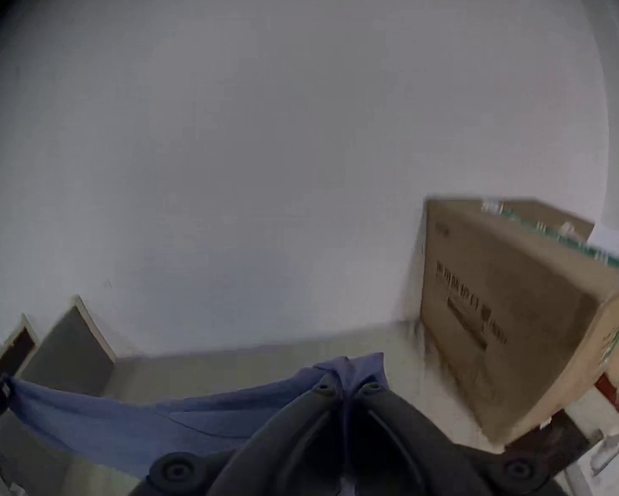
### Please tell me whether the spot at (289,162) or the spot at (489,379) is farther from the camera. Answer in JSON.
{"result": "spot at (289,162)"}

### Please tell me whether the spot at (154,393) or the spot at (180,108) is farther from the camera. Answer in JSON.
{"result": "spot at (154,393)"}

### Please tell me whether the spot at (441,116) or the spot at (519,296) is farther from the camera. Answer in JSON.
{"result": "spot at (441,116)"}

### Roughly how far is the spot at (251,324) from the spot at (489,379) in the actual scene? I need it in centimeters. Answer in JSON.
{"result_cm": 80.0}

